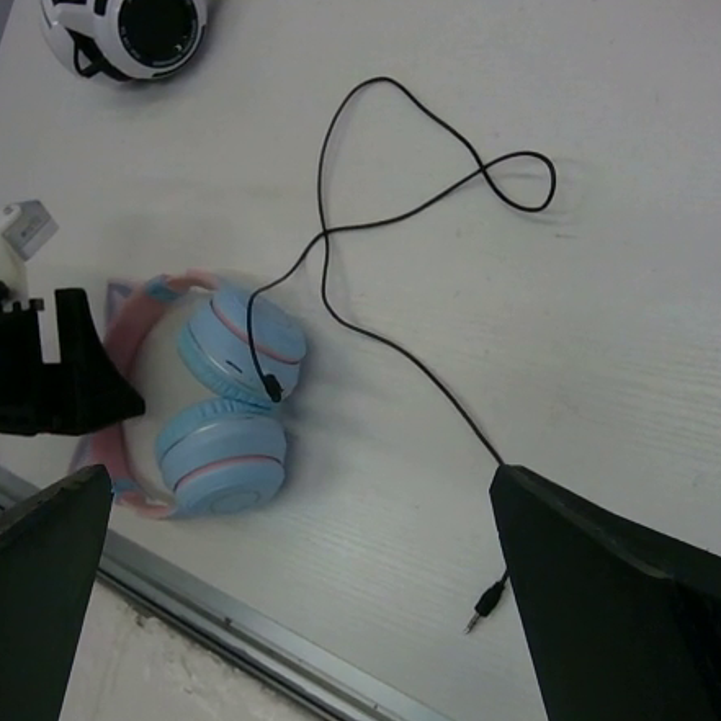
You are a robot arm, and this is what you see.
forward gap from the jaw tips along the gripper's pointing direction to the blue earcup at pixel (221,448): 13cm
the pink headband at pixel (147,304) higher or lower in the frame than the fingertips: higher
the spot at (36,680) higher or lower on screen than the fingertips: lower
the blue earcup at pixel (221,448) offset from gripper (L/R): left 5cm
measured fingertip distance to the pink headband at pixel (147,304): 40cm
